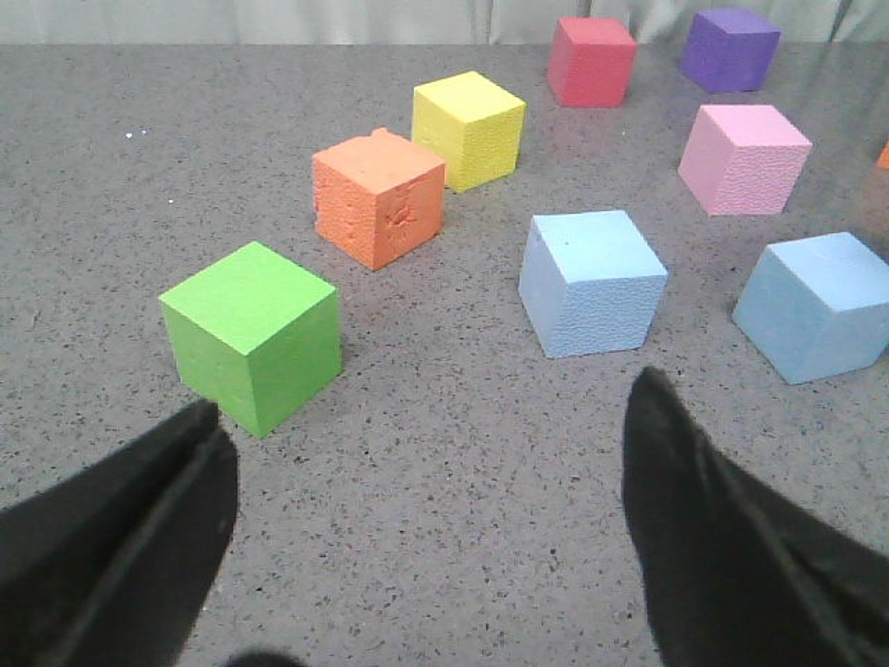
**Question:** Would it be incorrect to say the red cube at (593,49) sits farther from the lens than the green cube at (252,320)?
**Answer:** no

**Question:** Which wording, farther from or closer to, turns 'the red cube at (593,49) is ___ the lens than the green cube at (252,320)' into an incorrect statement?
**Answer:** closer to

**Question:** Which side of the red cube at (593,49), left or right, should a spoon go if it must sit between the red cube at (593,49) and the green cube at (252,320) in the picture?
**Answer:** left

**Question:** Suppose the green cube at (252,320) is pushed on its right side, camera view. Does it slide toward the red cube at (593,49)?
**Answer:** no

